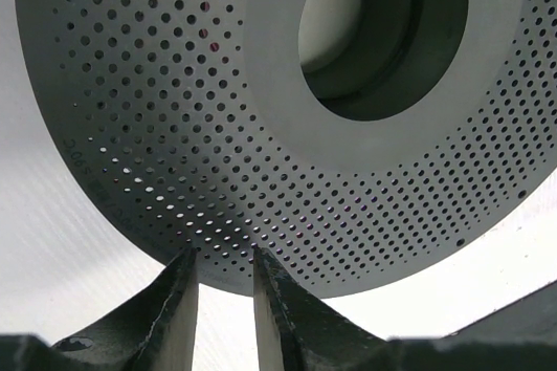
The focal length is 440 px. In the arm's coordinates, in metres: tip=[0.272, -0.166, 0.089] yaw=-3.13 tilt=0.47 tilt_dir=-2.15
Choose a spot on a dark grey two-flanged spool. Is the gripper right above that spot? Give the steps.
Dark grey two-flanged spool: pixel (216, 162)
Spot straight below the gripper: (221, 247)
Gap right in the picture ≈ -0.002 m
Gap up in the picture ≈ 0.033 m
Picture right, in the arm's axes = (cos(yaw), sin(yaw)) = (cos(-3.13), sin(-3.13)) = (-1.000, -0.012)
Picture up, in the arm's axes = (-sin(yaw), cos(yaw)) = (0.012, -1.000)
Move = gap right × picture right + gap up × picture up = -0.002 × (-1.000, -0.012) + 0.033 × (0.012, -1.000) = (0.002, -0.033) m
New position = tip + move = (0.272, -0.166) + (0.002, -0.033) = (0.274, -0.199) m
Length of the move = √(0.002² + (-0.033)²) = 0.033 m
Lined up (within 0.02 m)? 0.033 ≥ 0.02, so no
